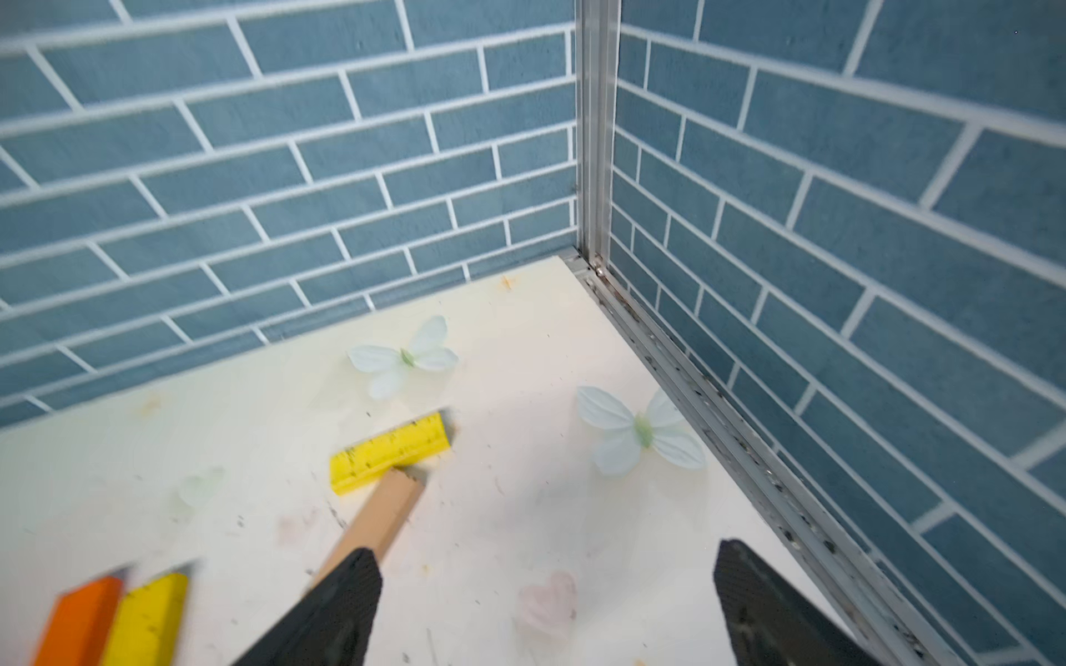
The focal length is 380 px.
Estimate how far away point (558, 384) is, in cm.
35.5
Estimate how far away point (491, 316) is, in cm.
42.9
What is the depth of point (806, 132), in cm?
22.1
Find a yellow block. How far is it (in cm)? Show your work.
Pixel: (142, 636)
Edges: (116, 614), (178, 627)
Size in pixels = √((178 - 116)² + (627 - 614)²) = 63 px
True size ≈ 4.0 cm
Distance from the camera = focal length · true size / size in pixels = 380 · 4.0 / 63 = 24.1 cm
